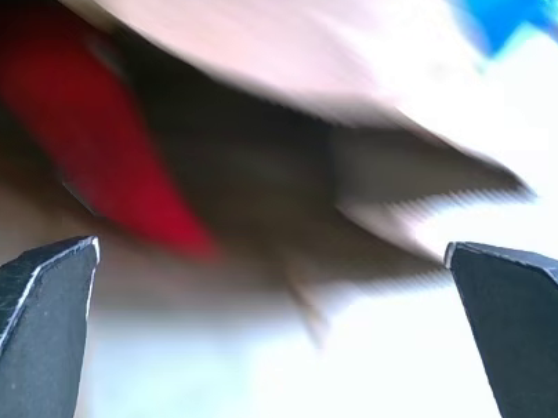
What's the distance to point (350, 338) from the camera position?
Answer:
Approx. 17.5 centimetres
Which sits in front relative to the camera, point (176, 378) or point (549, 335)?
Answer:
Point (549, 335)
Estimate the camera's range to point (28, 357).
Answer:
Approx. 6.7 centimetres
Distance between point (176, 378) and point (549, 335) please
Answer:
Approx. 9.5 centimetres
